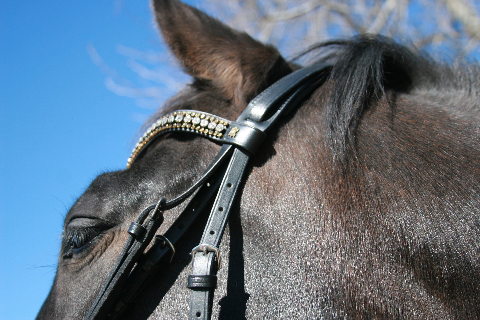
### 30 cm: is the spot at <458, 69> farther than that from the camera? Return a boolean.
true

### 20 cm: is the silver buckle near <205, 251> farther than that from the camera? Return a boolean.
true

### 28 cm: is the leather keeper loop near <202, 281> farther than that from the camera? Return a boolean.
true

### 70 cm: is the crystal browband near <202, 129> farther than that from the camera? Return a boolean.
false

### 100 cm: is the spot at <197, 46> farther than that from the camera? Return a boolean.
false

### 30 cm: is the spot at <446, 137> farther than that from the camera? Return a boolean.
true

